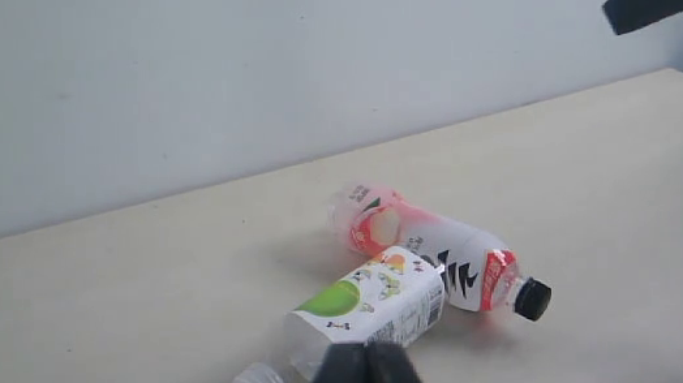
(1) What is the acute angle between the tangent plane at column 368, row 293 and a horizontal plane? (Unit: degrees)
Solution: 4°
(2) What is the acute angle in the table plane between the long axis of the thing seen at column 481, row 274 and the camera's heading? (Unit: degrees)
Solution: 51°
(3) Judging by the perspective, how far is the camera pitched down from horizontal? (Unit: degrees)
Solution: 33°
